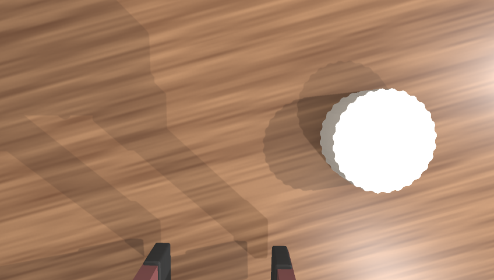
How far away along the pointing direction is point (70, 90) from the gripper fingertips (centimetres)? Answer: 0.9 centimetres.
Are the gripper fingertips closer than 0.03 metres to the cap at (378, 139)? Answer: No.
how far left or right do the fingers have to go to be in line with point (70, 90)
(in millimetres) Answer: Left 63 millimetres.
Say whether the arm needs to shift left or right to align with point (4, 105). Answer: Left.
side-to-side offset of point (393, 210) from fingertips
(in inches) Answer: Right 3.0 inches.
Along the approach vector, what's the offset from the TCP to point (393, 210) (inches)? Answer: 0.5 inches.
